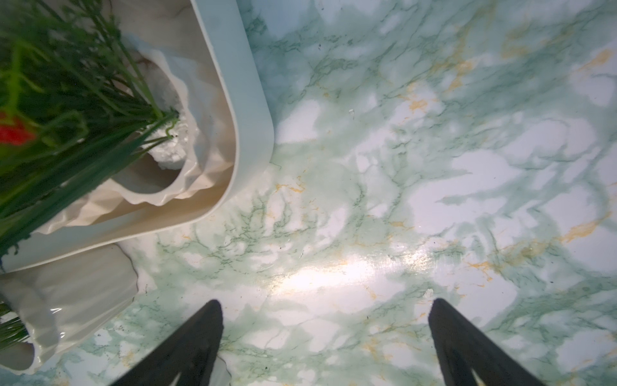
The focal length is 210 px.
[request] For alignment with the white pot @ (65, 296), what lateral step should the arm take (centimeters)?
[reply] 22.8 cm to the left
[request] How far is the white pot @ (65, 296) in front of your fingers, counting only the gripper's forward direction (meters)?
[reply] about 0.067 m
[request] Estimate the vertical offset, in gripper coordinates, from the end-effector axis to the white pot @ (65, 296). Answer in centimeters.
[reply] 7.7 cm down
